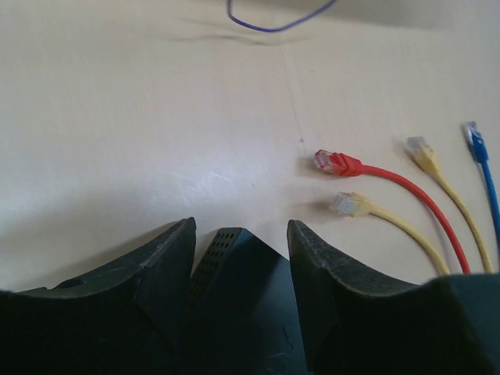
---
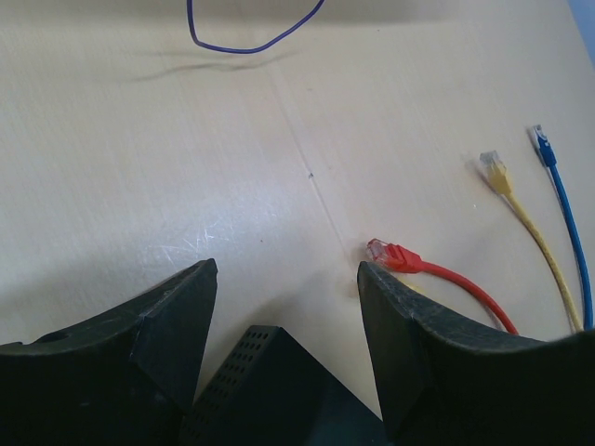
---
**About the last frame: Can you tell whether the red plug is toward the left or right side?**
right

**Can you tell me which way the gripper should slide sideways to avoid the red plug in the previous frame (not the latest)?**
left

